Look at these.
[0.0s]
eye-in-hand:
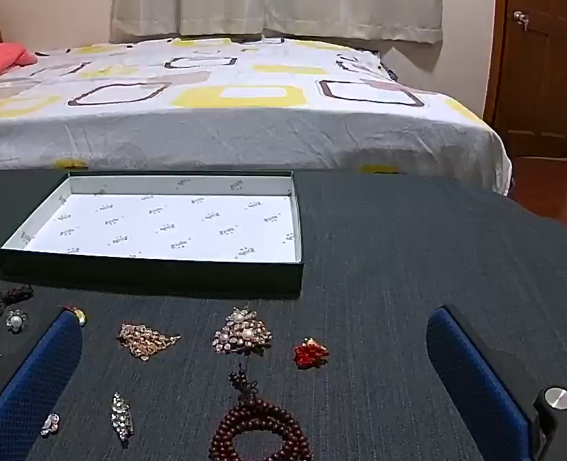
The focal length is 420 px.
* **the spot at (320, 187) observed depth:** 62.7 cm
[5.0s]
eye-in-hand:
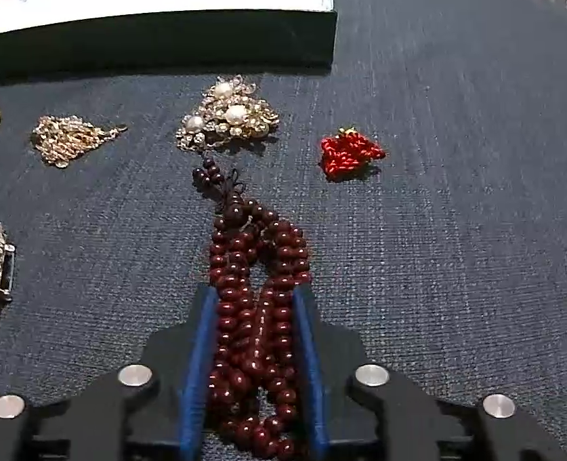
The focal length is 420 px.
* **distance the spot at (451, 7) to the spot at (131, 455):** 40.5 cm
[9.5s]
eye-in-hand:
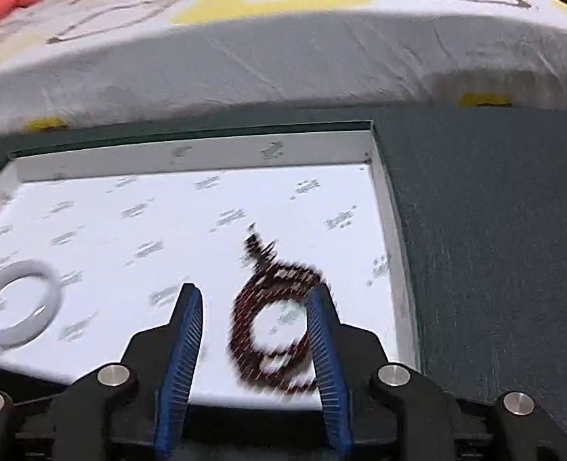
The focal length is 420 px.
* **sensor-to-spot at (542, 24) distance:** 38.3 cm
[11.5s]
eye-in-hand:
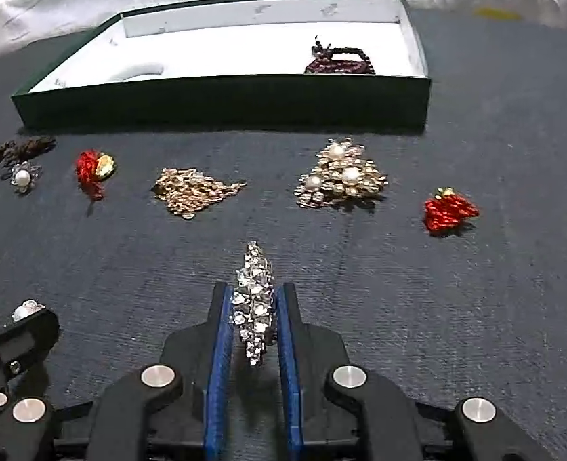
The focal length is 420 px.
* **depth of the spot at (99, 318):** 17.3 cm
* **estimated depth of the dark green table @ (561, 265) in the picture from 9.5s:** 22.4 cm
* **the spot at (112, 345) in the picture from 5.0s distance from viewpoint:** 12.2 cm
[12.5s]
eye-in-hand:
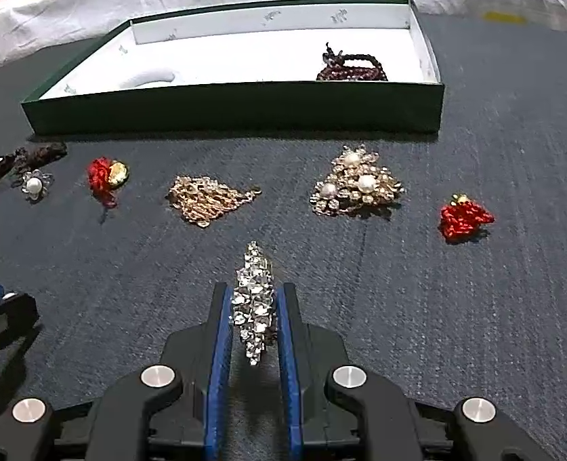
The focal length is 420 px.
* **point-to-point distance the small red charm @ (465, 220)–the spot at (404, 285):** 4.5 cm
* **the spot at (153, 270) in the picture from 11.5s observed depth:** 19.1 cm
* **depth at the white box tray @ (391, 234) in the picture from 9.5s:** 23.4 cm
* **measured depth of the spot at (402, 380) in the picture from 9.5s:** 8.0 cm
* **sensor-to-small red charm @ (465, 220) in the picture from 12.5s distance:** 18.5 cm
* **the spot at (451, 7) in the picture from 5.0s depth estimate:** 32.7 cm
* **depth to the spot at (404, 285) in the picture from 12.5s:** 17.5 cm
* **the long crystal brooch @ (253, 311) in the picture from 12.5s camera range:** 12.3 cm
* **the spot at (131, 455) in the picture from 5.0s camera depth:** 6.3 cm
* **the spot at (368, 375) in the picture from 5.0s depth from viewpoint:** 8.0 cm
